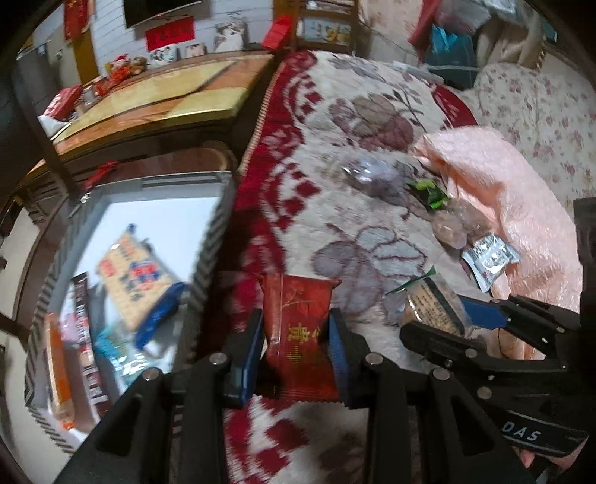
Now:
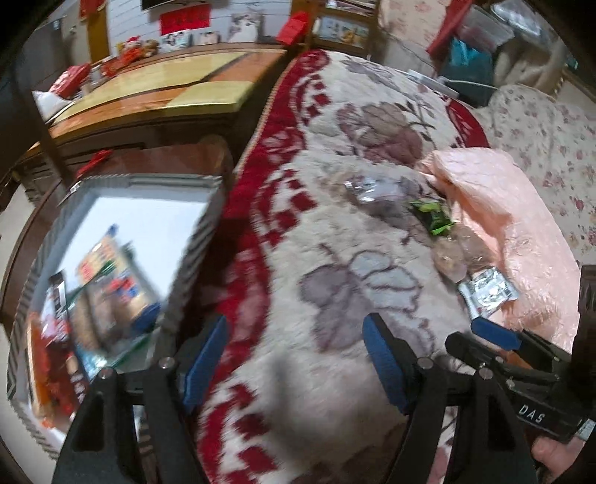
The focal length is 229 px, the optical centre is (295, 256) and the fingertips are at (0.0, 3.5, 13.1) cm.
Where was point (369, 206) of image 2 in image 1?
[368, 187]
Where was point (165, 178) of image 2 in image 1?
[176, 178]
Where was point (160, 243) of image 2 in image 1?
[178, 234]
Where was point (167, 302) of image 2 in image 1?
[191, 281]
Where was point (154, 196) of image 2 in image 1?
[166, 196]
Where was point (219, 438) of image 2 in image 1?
[247, 416]
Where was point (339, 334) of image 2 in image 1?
[353, 301]
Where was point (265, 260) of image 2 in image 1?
[278, 241]
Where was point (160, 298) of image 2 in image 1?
[184, 279]
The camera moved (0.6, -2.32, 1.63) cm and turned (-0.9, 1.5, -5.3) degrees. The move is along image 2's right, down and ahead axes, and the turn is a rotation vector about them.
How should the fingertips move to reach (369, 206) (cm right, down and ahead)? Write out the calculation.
Same point in image 1: (368, 187)
Lens distortion: too large to triangulate
Estimated depth ≈ 26.8 cm
Right of the camera ≈ 9.2 cm
Down from the camera ≈ -6.2 cm
Offset = (right, down, depth) − fingertips = (9.2, -6.2, 26.8) − (0.0, 3.5, 13.1) = (9.2, -9.7, 13.7) cm
Between the fingers? no
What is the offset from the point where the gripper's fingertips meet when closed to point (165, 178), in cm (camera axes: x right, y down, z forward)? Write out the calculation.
Same point in image 1: (176, 178)
Lens distortion: too large to triangulate
Estimated depth ≈ 20.1 cm
Right of the camera ≈ -13.5 cm
Down from the camera ≈ -8.1 cm
Offset = (right, down, depth) − fingertips = (-13.5, -8.1, 20.1) − (0.0, 3.5, 13.1) = (-13.5, -11.6, 7.0) cm
Between the fingers? no
